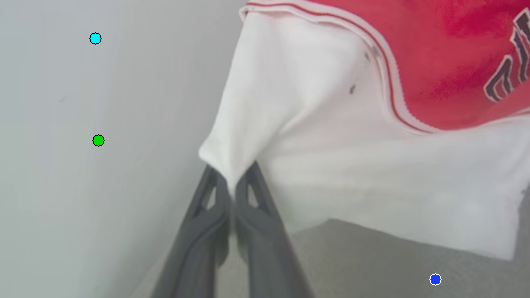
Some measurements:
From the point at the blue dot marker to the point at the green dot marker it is 0.401 m.
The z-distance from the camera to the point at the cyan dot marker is 0.369 m.
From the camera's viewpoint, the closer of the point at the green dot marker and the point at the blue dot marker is the point at the blue dot marker.
